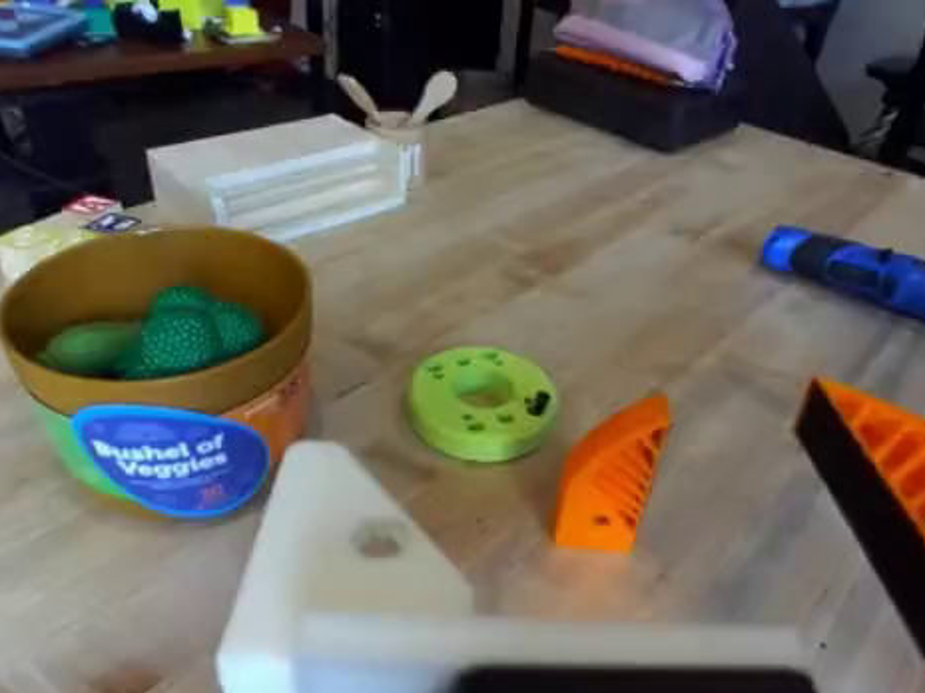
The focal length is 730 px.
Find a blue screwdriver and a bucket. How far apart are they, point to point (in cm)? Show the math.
Blue screwdriver: at (908, 283), depth ~ 55.8 cm
Bucket: at (158, 369), depth ~ 30.1 cm
Offset across the image ~ 47.0 cm
Depth offset = 55.8 - 30.1 = 25.7 cm
Distance = sqrt(offset across the image**2 + depth offset**2) = sqrt(47.0**2 + 25.7**2) = 53.6 cm
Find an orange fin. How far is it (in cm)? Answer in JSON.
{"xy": [918, 496], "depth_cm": 13.2}
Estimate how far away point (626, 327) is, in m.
0.53
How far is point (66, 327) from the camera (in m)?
0.37
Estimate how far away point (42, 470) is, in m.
0.38
